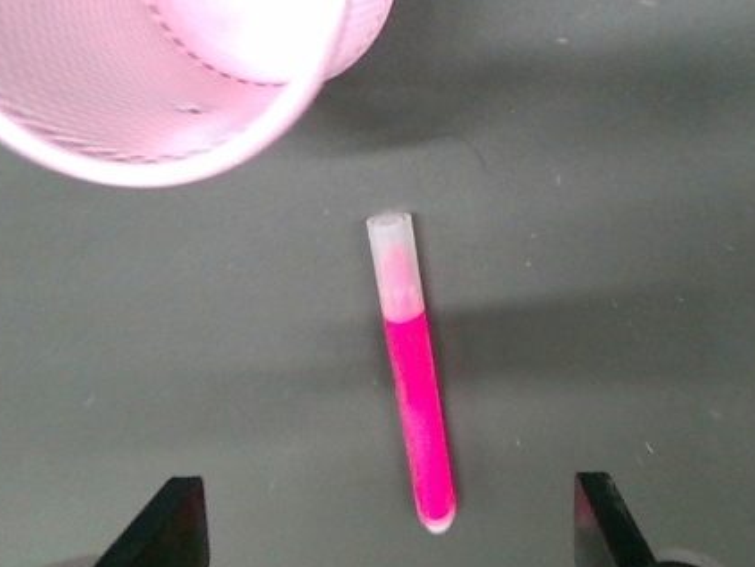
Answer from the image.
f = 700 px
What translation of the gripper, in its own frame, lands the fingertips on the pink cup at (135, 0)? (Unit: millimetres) The hand-frame displacement from the fingertips to the pink cup at (135, 0) is 81 mm left, 137 mm up and 55 mm forward.
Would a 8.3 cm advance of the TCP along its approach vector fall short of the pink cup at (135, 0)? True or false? false
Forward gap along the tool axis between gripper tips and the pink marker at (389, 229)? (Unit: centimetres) That'd be 7.9 cm.
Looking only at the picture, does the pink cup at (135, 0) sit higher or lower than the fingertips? In the picture, the pink cup at (135, 0) appears higher than the fingertips.
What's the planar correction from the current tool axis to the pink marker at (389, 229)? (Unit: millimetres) The gripper should go 6 mm left and 67 mm up.
